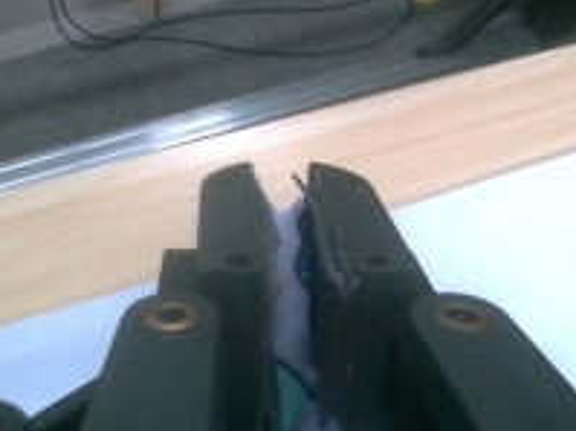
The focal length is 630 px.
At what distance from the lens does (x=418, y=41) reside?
1.54 metres

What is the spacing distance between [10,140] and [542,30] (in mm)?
1250

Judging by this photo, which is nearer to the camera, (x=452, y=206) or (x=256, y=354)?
(x=256, y=354)

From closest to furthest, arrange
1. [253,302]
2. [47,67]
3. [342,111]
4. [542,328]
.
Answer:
[253,302] → [542,328] → [342,111] → [47,67]

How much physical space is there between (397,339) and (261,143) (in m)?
0.33

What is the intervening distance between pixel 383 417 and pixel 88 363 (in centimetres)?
21.7

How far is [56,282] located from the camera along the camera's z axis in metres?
0.32

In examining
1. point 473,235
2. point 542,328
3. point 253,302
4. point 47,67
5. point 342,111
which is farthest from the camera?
point 47,67

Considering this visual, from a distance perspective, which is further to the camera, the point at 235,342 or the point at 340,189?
the point at 340,189

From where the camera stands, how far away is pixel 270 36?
1485 millimetres

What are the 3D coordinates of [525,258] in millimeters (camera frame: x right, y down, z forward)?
(121, 22, 339)

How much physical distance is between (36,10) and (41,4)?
0.078 ft

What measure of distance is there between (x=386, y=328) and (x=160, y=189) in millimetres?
296

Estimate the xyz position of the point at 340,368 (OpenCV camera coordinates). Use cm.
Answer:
(0.6, 2.0, 8.4)

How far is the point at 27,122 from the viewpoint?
121.7cm

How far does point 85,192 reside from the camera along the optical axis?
0.35 metres

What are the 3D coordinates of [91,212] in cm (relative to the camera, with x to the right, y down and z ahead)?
(-11.2, -0.2, 34.6)

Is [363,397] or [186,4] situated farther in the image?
[186,4]

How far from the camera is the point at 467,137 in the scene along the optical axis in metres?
0.42

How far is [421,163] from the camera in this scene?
402 millimetres

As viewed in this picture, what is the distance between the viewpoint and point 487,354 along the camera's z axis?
0.222 ft

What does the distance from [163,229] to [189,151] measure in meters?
0.06

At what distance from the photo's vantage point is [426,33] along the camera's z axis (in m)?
1.56
